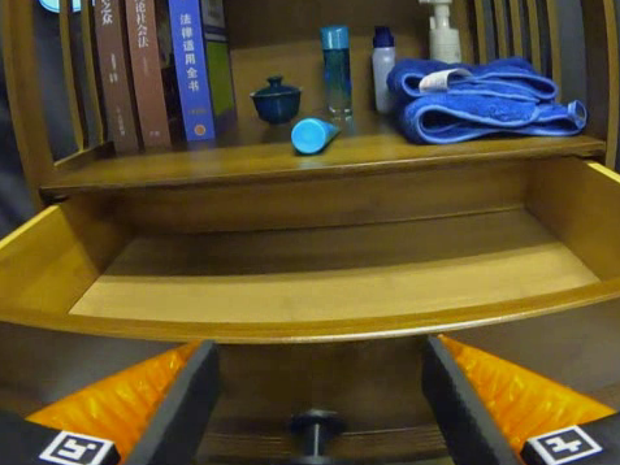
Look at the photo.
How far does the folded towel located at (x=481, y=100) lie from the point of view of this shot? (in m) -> I'd estimate 0.342 m.
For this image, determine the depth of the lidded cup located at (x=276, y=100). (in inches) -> About 20.6 in from the camera.
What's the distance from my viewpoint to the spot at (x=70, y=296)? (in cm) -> About 36.5 cm from the camera.
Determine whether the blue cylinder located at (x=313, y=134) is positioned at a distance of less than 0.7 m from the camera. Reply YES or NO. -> YES
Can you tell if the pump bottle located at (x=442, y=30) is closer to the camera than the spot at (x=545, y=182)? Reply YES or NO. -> NO
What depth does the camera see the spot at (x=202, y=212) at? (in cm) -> Around 47.0 cm.
